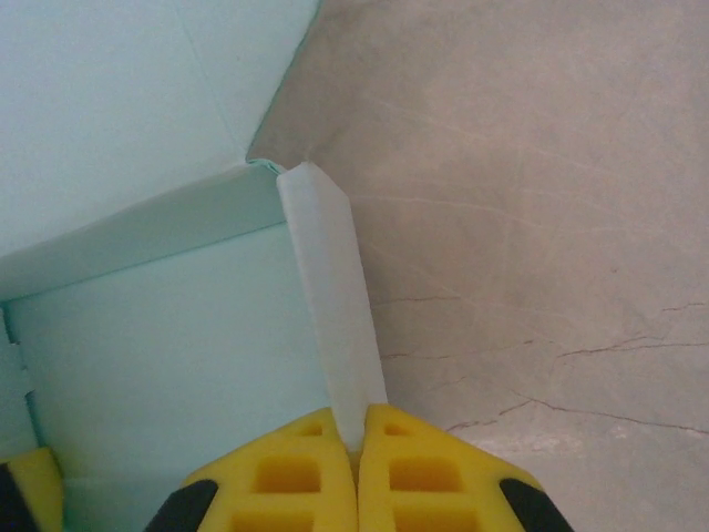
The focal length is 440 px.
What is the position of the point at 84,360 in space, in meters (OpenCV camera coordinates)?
(-0.096, 0.034, 0.157)

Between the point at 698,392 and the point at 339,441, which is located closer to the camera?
the point at 339,441

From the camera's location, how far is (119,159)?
130mm

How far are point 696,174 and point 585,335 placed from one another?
0.158ft

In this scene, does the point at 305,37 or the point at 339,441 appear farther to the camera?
the point at 305,37

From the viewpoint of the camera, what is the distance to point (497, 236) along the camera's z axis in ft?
0.40

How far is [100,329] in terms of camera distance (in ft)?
0.50

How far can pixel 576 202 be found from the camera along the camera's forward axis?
11.4 cm

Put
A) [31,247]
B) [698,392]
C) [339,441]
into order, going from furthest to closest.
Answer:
[31,247]
[698,392]
[339,441]

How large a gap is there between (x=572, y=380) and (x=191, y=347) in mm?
117

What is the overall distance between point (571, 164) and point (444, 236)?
0.123ft

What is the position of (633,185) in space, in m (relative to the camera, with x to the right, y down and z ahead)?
(0.072, -0.021, 0.110)

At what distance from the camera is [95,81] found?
133 mm

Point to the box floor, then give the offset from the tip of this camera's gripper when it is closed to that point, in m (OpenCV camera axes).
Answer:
[166,366], offset (-0.063, -0.002, 0.054)

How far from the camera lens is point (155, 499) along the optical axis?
0.16m

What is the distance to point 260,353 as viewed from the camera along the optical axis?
0.447ft

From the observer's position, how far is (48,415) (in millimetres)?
165

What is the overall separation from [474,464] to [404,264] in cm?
6.9
